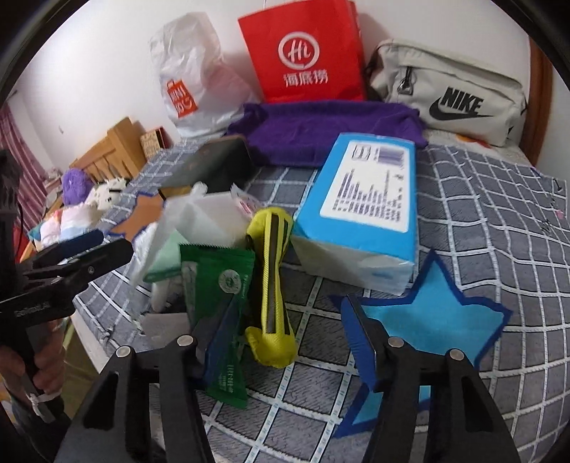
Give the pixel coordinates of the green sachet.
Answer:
[221, 306]

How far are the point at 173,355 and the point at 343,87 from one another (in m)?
0.474

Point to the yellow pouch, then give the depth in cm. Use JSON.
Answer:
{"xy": [273, 285], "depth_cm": 11.1}

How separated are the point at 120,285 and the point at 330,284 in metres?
0.272

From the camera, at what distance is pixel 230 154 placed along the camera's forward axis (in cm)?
25.9

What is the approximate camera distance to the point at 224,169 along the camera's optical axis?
0.252 m

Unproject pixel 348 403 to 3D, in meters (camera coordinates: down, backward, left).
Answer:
(0.111, -0.118, -0.041)

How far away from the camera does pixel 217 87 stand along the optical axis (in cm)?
37.1

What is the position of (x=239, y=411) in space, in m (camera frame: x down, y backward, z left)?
(0.128, -0.127, 0.038)

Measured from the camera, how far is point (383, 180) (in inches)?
6.38

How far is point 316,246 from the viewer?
0.490ft

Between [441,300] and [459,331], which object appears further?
[441,300]

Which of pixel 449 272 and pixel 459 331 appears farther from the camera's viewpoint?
pixel 449 272

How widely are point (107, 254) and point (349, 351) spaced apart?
7.11 inches

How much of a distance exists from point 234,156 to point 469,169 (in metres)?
0.342

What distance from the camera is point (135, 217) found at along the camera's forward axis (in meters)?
0.325

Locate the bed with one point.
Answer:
(499, 221)

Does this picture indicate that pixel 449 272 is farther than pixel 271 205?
No

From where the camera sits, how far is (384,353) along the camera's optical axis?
7.1 cm

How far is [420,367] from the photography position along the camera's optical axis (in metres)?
0.062
